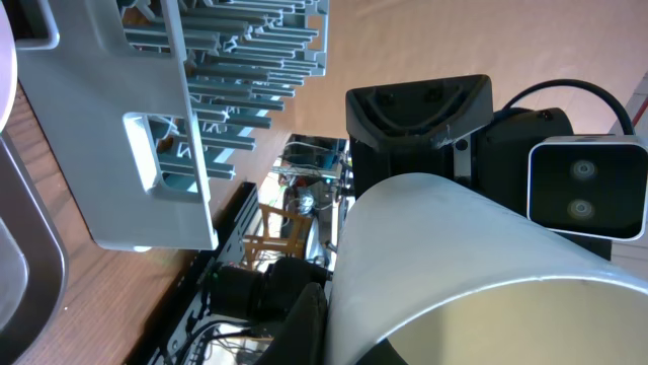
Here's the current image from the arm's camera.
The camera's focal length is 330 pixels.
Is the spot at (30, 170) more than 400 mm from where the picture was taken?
no
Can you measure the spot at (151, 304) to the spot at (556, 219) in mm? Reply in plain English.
The distance of the spot at (151, 304) from the spot at (556, 219) is about 364 mm.
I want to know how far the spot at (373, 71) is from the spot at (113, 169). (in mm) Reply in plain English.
distance from the spot at (373, 71) to the spot at (113, 169) is roughly 663 mm
